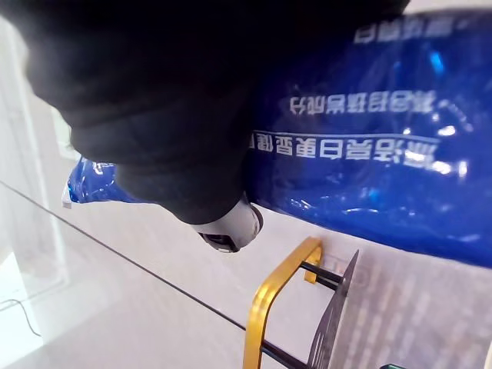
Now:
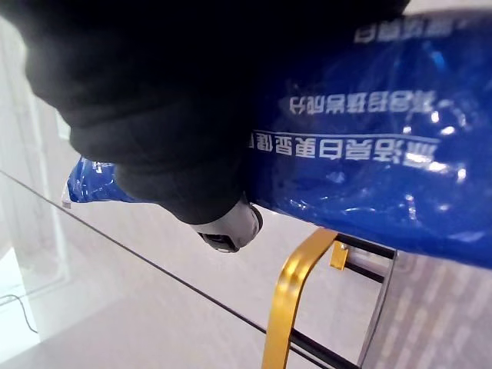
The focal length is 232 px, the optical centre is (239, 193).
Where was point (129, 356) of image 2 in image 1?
[131, 356]
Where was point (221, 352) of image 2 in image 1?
[215, 352]
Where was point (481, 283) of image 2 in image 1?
[420, 297]
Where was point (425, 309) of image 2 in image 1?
[379, 316]
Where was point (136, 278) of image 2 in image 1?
[136, 286]
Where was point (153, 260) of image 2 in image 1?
[152, 270]
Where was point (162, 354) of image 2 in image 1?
[162, 354]
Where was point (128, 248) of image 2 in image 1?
[128, 258]
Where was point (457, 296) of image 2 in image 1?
[403, 307]
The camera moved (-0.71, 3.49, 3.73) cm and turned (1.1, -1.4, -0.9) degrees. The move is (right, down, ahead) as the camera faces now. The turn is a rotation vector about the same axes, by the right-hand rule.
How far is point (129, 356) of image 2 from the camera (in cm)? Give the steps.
Match in image 1: (131, 356)
Lens distortion: small
Without the rotation = (131, 356) rotated by (-1.1, 1.4, 0.9) degrees = (134, 359)
Disparity in x = 134 − 129 = 5 px, too small to triangulate
Depth ≈ 52.0 cm
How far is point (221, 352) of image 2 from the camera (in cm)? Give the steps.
Match in image 1: (215, 352)
Lens distortion: small
Without the rotation = (215, 352) rotated by (-1.1, 1.4, 0.9) degrees = (218, 358)
Disparity in y = 358 − 352 = 6 px, too small to triangulate
Depth ≈ 34.5 cm
